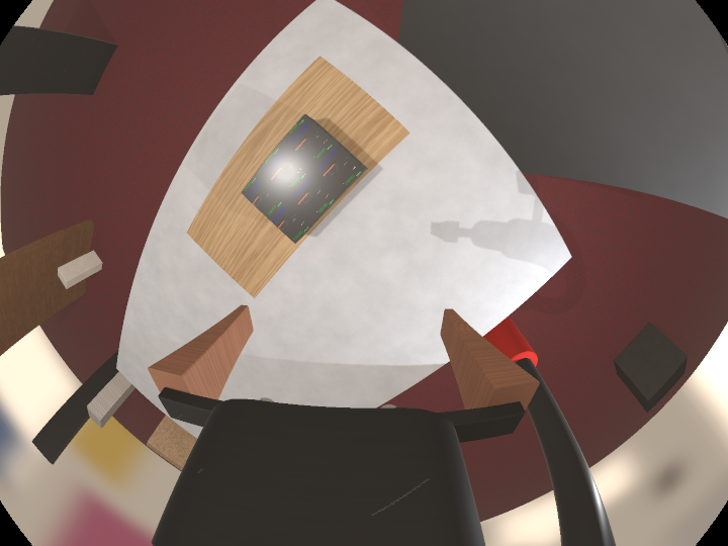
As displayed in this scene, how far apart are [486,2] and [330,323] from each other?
0.73m

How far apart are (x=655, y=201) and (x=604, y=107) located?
4.523 feet

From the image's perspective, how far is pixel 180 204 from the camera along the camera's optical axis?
1.432 ft

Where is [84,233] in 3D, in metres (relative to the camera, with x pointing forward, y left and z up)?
(1.050, 1.841, 0.263)

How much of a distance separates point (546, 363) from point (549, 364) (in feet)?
0.10

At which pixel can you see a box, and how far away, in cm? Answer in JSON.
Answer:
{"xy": [302, 178], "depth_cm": 35.6}

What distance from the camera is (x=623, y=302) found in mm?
1090

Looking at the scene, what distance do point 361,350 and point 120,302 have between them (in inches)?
75.03

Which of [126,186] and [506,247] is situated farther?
[126,186]

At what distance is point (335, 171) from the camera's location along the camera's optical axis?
350 mm

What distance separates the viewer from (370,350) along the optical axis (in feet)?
1.74

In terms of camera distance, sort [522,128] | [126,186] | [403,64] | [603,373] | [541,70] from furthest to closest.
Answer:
[603,373], [126,186], [522,128], [541,70], [403,64]

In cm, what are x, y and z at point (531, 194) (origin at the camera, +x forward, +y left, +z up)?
(39.0, -29.2, 13.7)

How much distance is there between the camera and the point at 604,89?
0.25 m

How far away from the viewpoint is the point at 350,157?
34.1cm

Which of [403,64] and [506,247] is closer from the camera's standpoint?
[403,64]

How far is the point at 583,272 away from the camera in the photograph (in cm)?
104.8

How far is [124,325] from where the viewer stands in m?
0.58
